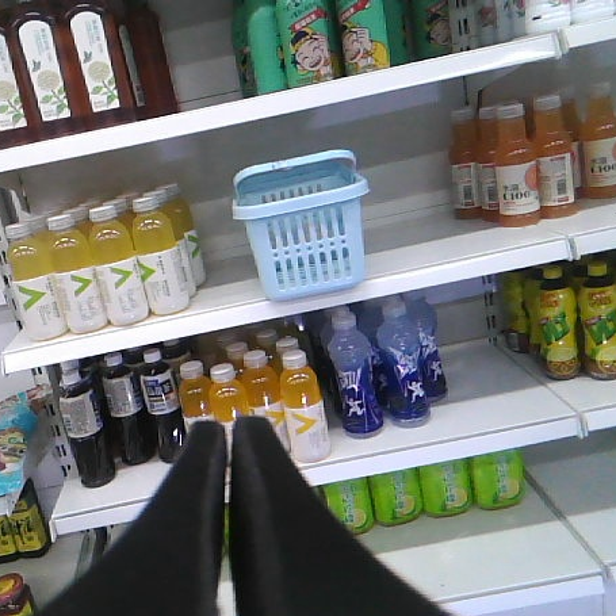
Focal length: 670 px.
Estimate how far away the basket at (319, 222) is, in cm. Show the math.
True size ≈ 16.1 cm
Edge pixels: (248, 237), (360, 214)
Apparent size = √((360 − 248)² + (237 − 214)²) = 114 px
Distance from the camera = focal length × true size ÷ apparent size = 670 × 16.1 ÷ 114 = 94.6 cm
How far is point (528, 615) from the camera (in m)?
1.121
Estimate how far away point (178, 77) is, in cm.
124.8
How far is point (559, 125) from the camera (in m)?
1.087
